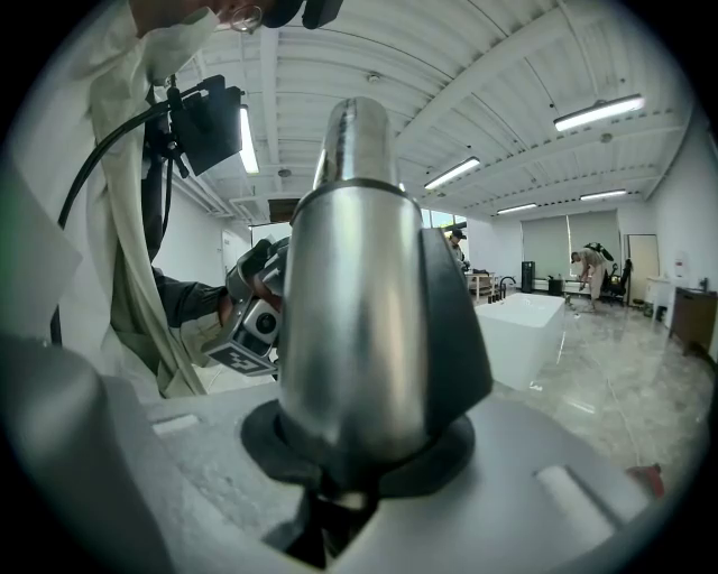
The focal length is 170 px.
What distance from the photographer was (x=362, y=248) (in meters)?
0.06

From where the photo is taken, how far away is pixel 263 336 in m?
0.13

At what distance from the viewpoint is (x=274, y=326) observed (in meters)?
0.14

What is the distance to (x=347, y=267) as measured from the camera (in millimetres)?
61

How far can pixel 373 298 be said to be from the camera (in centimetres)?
6.0

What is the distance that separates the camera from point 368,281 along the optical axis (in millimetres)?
60
